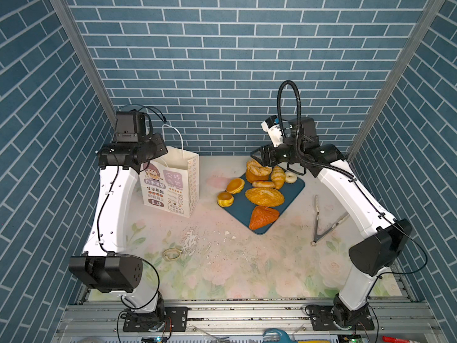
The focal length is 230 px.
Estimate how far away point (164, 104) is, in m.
1.047
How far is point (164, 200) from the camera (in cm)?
95.5
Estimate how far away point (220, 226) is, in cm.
98.4
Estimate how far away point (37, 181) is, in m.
0.663
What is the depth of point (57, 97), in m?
0.734
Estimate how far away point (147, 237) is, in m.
0.949
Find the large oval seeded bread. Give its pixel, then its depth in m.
(255, 196), 1.019 m
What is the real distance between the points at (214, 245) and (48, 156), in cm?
64.0
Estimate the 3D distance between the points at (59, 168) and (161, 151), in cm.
37.2
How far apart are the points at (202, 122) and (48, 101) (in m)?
0.588
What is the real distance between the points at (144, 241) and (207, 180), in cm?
41.2
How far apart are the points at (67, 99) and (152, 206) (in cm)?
50.4
